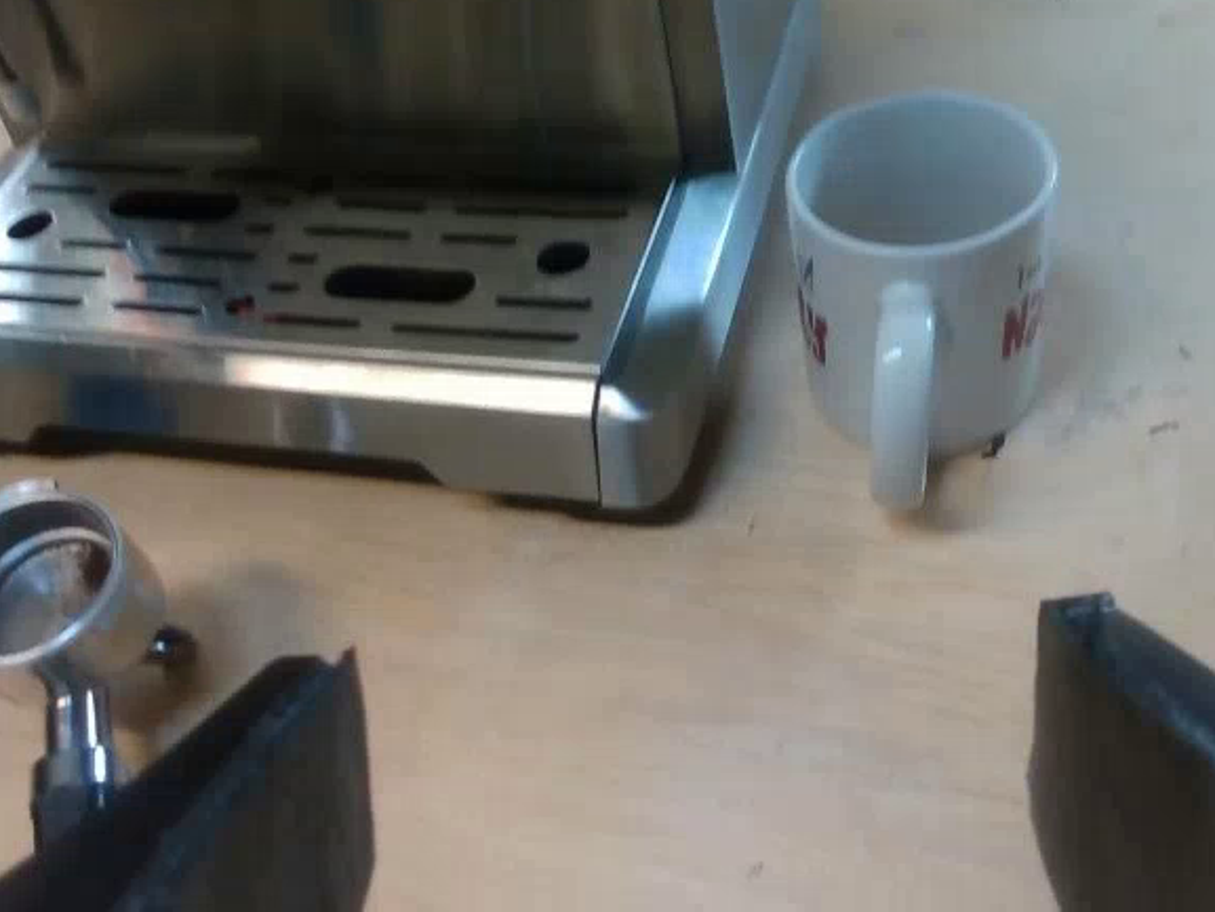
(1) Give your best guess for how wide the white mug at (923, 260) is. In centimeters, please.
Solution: 7.7
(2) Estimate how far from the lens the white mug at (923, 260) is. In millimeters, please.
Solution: 369
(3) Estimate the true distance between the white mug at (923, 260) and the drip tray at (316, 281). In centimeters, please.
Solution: 21.7
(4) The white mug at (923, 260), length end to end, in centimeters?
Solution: 12.0
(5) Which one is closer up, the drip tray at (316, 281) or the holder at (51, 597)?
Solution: holder
